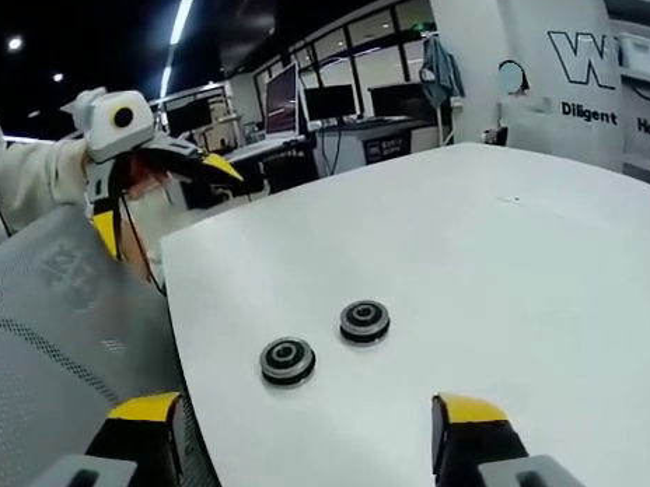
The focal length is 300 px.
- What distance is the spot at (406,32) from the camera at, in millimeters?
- about 2997 millimeters
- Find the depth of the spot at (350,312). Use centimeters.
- about 25.1 centimeters
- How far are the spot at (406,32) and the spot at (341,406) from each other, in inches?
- about 162.3 inches
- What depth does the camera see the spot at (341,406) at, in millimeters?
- about 186 millimeters
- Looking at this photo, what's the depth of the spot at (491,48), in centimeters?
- about 169.0 centimeters
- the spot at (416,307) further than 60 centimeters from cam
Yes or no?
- no
